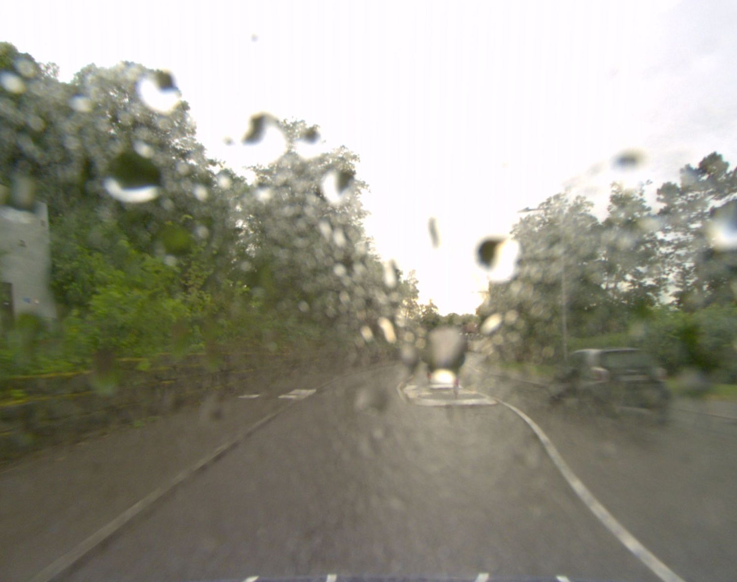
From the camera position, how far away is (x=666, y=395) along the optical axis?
8.59m

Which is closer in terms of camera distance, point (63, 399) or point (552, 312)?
point (63, 399)

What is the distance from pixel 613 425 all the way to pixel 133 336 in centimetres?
1113

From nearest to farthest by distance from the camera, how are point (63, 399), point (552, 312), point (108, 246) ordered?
point (63, 399) < point (108, 246) < point (552, 312)

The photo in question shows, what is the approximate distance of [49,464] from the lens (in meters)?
5.85

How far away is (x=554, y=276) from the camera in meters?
43.3

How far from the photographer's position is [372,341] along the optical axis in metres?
53.3

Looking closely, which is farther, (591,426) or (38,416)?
(591,426)

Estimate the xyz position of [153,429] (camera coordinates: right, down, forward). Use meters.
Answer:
(-4.63, 2.97, 8.93)

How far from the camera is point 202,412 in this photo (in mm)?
11808

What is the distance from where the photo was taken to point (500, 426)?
9.53 metres

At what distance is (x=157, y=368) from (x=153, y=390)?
86 centimetres

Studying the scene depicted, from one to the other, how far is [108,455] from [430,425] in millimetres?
6355

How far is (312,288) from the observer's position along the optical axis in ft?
137

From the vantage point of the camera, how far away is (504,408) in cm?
1254

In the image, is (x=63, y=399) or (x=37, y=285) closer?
(x=63, y=399)

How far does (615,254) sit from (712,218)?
9.39 meters

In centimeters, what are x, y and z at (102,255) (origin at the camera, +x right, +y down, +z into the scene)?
(-1476, -190, 2397)

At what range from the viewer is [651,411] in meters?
8.36

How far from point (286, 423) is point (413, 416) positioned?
10.4ft

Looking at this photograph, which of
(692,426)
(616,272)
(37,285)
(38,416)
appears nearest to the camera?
(38,416)

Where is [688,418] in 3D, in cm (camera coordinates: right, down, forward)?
(575, 236, 842)

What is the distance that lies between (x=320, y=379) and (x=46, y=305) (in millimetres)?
14413
